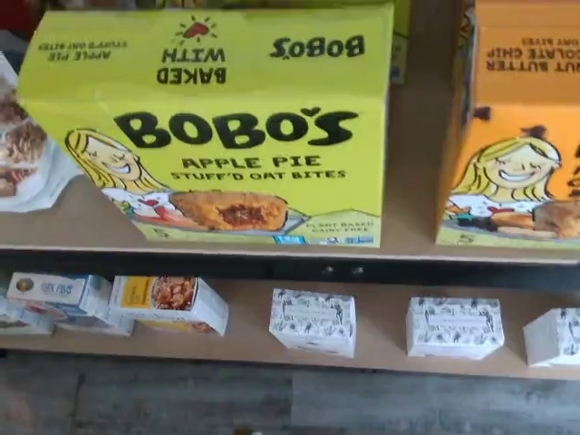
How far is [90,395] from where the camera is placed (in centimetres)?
107.9

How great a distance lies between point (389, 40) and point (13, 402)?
1.146 m

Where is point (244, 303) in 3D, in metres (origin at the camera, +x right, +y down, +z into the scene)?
(-0.101, 0.142, 1.026)

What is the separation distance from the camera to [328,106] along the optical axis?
0.218 m

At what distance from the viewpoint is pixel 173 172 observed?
273mm

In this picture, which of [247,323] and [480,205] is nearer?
[480,205]

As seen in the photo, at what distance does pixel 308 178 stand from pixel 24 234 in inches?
9.11

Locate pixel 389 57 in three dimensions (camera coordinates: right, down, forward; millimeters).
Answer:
(36, -67, 218)

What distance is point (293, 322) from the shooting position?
81.2 centimetres

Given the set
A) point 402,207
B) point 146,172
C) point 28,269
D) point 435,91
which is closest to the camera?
point 146,172

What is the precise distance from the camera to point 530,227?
0.973 ft

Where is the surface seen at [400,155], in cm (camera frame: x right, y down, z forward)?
(6.9, -4.8, 36.7)

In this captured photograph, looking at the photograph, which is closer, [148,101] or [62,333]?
[148,101]

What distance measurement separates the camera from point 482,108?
0.206 metres

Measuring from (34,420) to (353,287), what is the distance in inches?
26.67

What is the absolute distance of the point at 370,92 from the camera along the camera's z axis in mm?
212

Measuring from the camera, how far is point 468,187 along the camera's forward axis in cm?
26.4

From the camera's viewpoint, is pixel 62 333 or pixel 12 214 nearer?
pixel 12 214

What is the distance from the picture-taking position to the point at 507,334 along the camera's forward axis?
93.8cm

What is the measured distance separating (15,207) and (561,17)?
34.4 centimetres

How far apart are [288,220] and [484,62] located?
0.142 meters

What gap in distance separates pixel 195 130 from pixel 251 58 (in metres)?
0.040

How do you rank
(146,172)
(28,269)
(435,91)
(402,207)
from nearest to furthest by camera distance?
(146,172) < (402,207) < (435,91) < (28,269)
